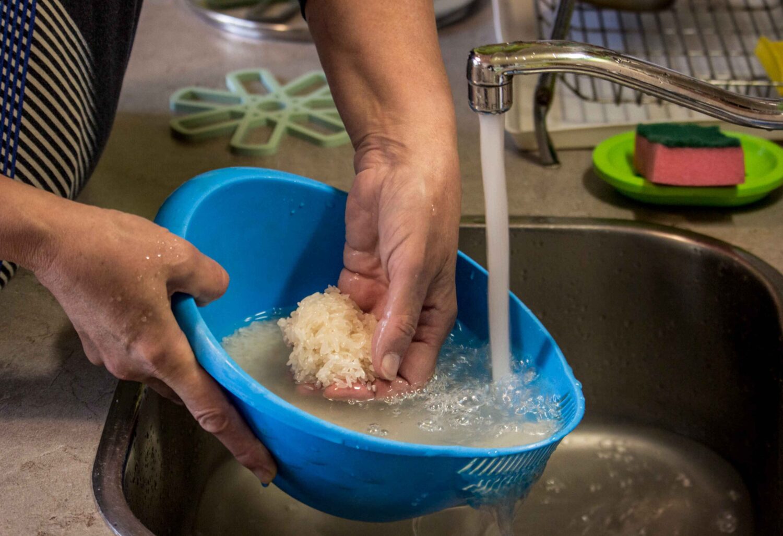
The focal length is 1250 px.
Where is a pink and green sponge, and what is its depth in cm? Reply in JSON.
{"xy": [687, 155], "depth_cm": 95.7}
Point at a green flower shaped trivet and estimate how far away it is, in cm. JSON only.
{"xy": [260, 112], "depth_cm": 115.3}
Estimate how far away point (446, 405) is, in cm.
79.1
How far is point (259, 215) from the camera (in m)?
0.854
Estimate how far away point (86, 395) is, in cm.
80.3
